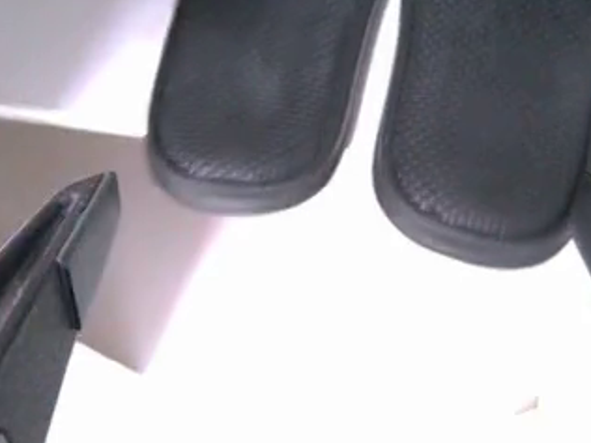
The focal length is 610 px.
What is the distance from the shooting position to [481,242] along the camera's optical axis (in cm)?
15.7

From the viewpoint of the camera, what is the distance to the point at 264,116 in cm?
17.6

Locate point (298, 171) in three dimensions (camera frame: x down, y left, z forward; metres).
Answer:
(-0.014, -0.001, 0.170)

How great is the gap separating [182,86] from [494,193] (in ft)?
0.31

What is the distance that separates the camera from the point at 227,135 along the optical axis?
17.5 centimetres

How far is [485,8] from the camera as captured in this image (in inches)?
6.80

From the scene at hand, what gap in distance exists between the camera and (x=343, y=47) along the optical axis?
181 mm

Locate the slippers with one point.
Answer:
[358, 57]

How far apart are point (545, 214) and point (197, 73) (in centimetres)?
10.6

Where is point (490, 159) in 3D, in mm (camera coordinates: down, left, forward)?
(-16, -52, 161)

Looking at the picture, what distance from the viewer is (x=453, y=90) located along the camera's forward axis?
16.7 centimetres

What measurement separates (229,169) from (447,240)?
0.06m

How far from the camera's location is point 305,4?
0.18 m

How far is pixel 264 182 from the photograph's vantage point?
0.558 ft

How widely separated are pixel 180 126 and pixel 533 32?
10.4 cm
